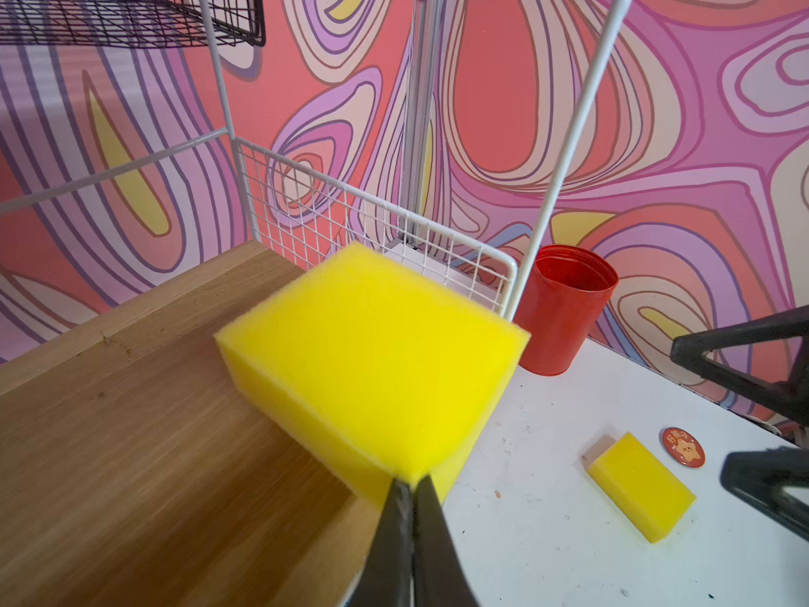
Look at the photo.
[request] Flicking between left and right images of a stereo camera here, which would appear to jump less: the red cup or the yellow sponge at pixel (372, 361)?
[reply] the red cup
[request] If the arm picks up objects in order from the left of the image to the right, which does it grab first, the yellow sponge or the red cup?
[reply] the yellow sponge
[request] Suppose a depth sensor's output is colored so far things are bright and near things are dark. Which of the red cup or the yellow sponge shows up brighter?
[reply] the red cup
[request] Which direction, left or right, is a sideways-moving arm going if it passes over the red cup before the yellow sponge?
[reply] left
